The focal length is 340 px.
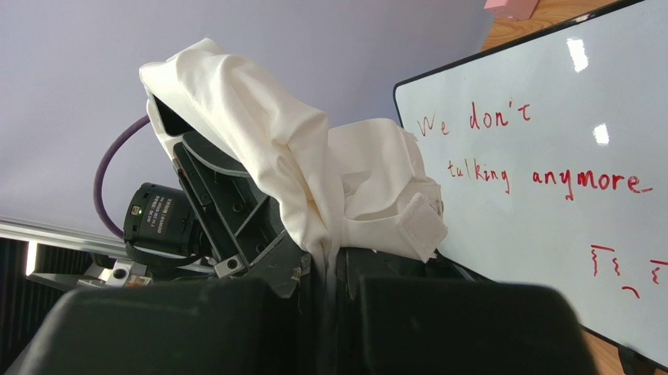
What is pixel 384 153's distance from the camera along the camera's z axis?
0.130 metres

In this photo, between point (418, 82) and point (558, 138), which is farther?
point (418, 82)

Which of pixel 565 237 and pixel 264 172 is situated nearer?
pixel 264 172

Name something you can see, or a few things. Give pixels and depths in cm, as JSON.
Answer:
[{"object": "bra", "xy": [267, 140], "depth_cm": 10.6}]

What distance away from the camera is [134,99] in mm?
619

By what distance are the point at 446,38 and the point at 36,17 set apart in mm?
721

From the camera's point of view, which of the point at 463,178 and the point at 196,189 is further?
the point at 463,178

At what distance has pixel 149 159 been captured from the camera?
0.662 metres

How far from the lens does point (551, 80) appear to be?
28.3 centimetres

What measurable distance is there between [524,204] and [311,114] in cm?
33.4

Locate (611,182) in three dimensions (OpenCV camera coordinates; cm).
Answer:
(22.6, -0.4, 26.7)

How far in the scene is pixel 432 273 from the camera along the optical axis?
579 millimetres

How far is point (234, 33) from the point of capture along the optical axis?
0.616 meters

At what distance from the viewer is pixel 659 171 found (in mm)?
234

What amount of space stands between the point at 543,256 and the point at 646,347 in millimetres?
105

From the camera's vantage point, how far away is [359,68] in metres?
0.672

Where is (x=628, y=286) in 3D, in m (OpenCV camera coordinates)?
(0.256, 0.086, 0.285)

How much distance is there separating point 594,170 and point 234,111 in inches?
11.91
